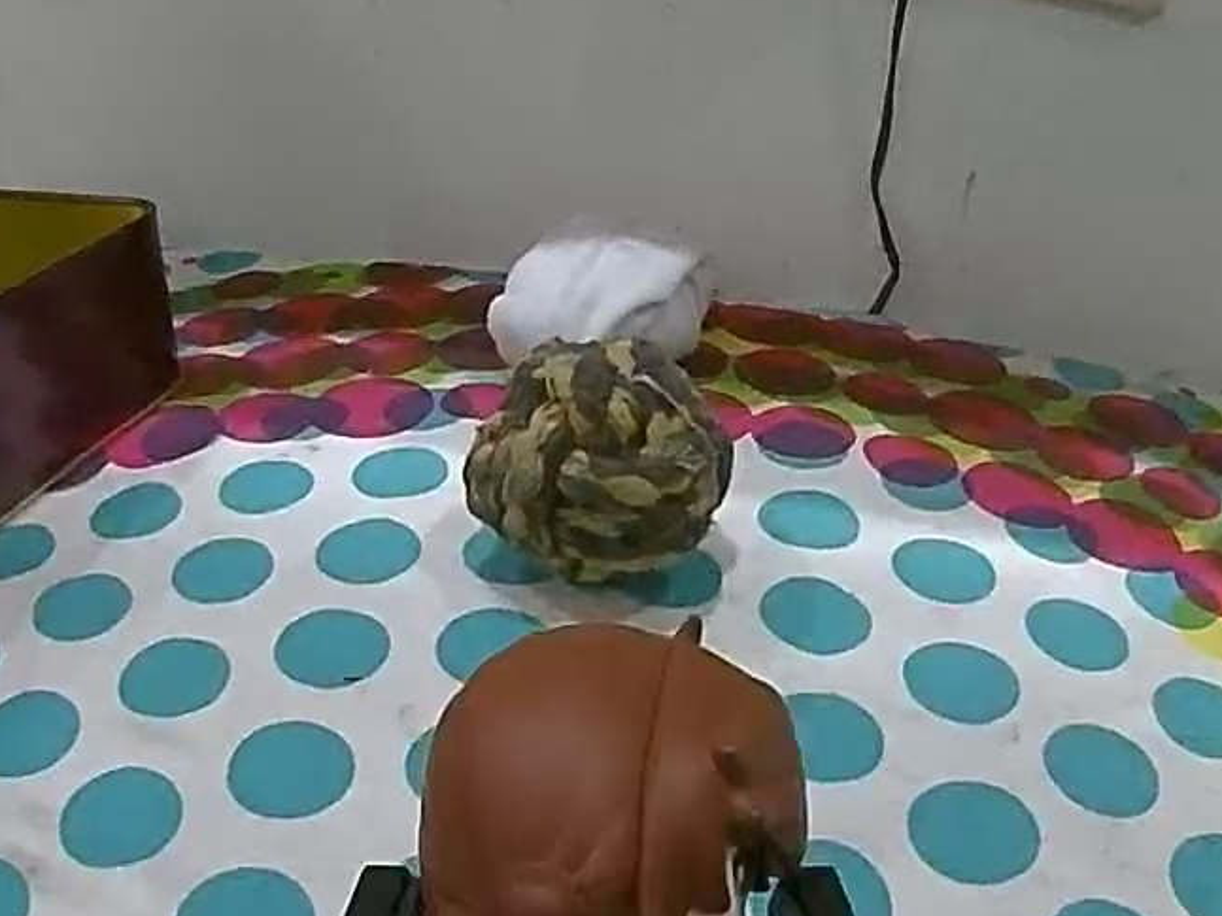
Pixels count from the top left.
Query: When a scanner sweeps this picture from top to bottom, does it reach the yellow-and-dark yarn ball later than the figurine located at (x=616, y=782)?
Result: No.
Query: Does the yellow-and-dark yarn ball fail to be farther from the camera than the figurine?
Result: No.
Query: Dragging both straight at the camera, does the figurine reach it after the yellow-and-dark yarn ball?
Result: No.
